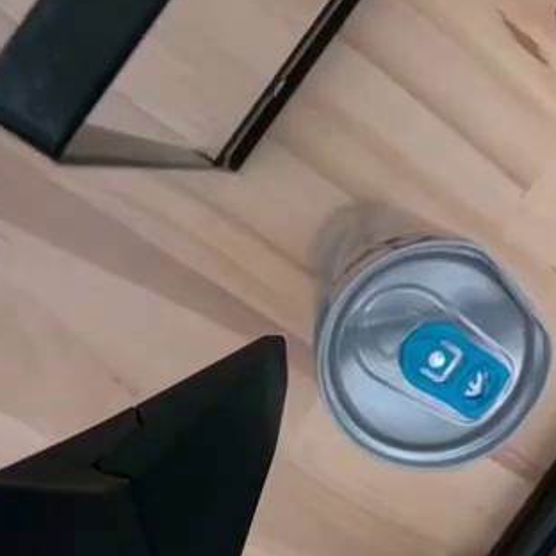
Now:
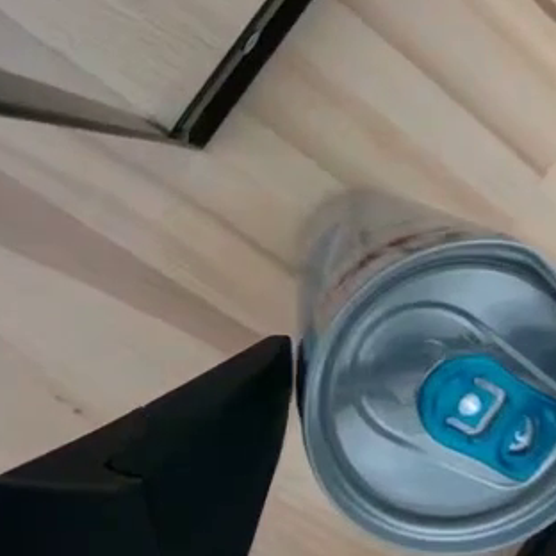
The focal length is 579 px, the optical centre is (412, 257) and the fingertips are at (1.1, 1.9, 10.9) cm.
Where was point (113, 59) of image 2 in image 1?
[174, 106]
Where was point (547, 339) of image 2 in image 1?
[495, 314]
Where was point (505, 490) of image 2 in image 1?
[463, 426]
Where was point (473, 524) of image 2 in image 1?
[440, 450]
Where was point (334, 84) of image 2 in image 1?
[346, 115]
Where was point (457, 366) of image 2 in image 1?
[428, 330]
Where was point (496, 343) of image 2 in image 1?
[456, 315]
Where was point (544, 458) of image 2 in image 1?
[492, 403]
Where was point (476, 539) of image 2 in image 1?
[442, 460]
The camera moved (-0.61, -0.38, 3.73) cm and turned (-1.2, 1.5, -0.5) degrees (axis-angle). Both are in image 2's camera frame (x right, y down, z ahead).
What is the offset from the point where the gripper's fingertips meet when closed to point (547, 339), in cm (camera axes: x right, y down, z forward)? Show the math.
Match in image 1: (495, 314)
Lens distortion: small
With the camera's turn undone = (495, 314) rotated by (1.2, -1.5, 0.5) degrees = (479, 302)
Disparity in x = 479 - 547 = -68 px
Pixels from centre = 479 - 412 = 67 px
Depth = (focal length · move right - pixels from centre · move ahead) / disparity = (579 · (-0.61) - 67 · 3.73) / (-68) = (-353.19 - 249.91) / (-68) = -603.1 / (-68) = 8.9 cm
Right of the camera = (x - centre x) · depth / focal length = (547 - 412) · 8.9 / 579 = 2.1 cm
Down from the camera = (y - centre y) · depth / focal length = (339 - 257) · 8.9 / 579 = 1.3 cm
From the fingertips = (right, down, depth) - fingertips = (2.1, 1.3, 8.9) - (1.1, 1.9, 10.9) = (1.0, -0.6, -2.0) cm
Between the fingers? maybe
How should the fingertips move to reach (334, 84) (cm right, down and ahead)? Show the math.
Match in image 1: (346, 115)
Lens distortion: small
With the camera's turn undone = (346, 115) rotated by (1.2, -1.5, 0.5) degrees = (332, 101)
Disparity in y = 101 - 84 = 17 px
Pixels from centre = 101 - 257 = -156 px
Depth = (focal length · move down - pixels from centre · move ahead) / disparity = (579 · (-0.38) - (-156) · 3.73) / 17 = (-220.02 - (-581.88)) / 17 = 361.86 / 17 = 21.3 cm
Right of the camera = (x - centre x) · depth / focal length = (334 - 412) · 21.3 / 579 = -2.9 cm
Down from the camera = (y - centre y) · depth / focal length = (84 - 257) · 21.3 / 579 = -6.4 cm
From the fingertips = (right, down, depth) - fingertips = (-2.9, -6.4, 21.3) - (1.1, 1.9, 10.9) = (-4.0, -8.3, 10.4) cm
Between the fingers? no
